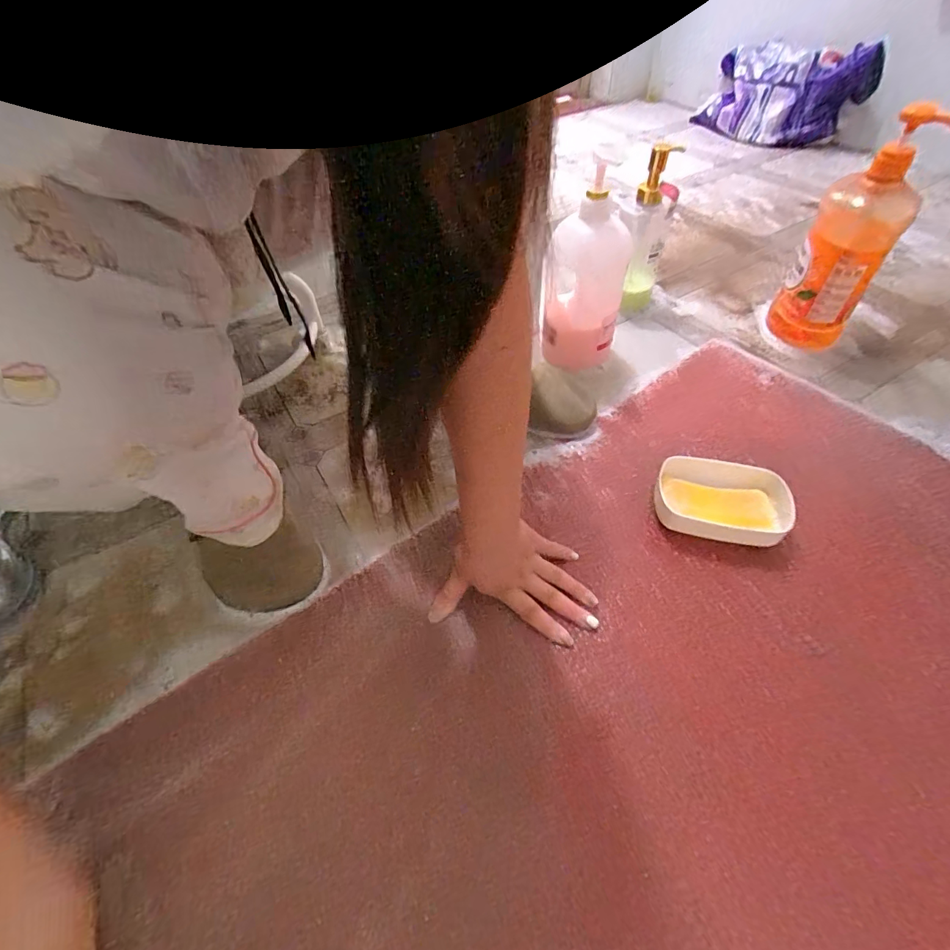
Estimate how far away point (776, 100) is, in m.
1.074
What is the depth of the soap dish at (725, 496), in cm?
48.7
